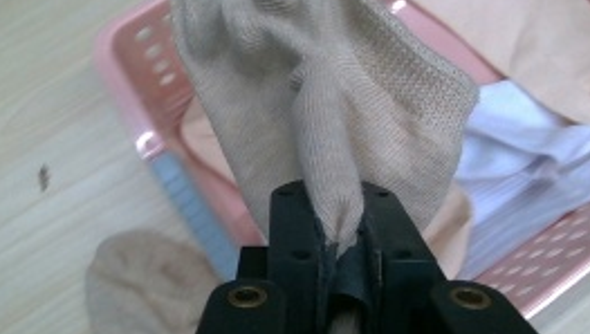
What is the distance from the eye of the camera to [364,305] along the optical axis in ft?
0.27

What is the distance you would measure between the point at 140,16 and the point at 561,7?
26.2 cm

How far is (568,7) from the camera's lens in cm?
32.0

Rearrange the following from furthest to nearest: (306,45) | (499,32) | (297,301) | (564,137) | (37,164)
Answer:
(499,32), (37,164), (564,137), (306,45), (297,301)

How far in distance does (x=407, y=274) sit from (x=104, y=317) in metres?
0.24

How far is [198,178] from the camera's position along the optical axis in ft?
0.93

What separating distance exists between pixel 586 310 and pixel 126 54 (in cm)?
29.2

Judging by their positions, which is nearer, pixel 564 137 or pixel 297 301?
pixel 297 301

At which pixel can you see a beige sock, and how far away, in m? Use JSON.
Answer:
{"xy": [317, 72], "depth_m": 0.106}

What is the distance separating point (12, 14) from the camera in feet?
1.03

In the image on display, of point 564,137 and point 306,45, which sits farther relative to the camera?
point 564,137

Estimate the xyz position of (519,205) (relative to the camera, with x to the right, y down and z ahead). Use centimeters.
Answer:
(13.0, 2.2, 28.4)

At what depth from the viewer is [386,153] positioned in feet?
0.40

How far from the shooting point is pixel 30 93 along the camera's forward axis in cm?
30.3

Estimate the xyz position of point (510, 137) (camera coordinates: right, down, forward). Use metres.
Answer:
(0.117, -0.016, 0.269)

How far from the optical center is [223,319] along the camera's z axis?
0.07 meters

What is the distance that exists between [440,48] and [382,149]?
0.22 meters

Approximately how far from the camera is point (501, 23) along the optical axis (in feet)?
1.03

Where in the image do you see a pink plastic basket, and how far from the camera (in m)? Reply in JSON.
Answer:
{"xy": [131, 52], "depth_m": 0.241}
